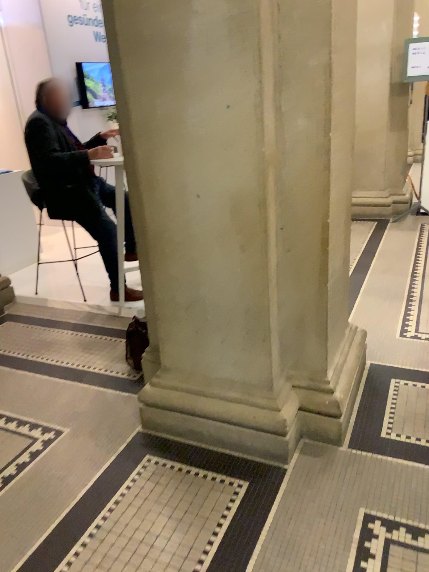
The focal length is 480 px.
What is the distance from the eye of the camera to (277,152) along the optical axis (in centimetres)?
179

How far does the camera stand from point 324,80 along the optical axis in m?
1.65

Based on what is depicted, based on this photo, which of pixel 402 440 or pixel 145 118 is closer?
pixel 145 118

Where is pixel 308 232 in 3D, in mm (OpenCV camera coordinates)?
(361, -201, 1843)

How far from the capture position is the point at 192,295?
6.47ft

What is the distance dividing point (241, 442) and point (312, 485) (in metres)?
0.34

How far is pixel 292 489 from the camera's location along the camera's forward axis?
185cm

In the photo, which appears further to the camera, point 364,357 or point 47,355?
point 47,355

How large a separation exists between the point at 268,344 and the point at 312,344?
232mm

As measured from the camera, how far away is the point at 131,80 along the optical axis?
68.3 inches

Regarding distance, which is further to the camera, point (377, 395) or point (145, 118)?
point (377, 395)

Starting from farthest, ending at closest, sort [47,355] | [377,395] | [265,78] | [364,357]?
[47,355]
[364,357]
[377,395]
[265,78]

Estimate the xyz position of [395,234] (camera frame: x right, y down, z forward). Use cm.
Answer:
(180, -50, 476)

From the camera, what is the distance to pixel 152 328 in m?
2.17

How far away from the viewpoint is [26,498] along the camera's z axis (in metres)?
1.91

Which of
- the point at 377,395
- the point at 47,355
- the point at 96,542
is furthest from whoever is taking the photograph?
the point at 47,355

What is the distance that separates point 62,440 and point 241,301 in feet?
3.62

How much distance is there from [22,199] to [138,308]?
1.94m

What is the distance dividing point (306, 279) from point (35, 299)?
2659 millimetres

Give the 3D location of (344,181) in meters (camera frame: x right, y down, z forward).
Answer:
(0.55, -0.44, 2.03)

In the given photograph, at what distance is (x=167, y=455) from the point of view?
2.10 meters

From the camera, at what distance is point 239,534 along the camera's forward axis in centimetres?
167

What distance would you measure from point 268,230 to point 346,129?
1.85 feet
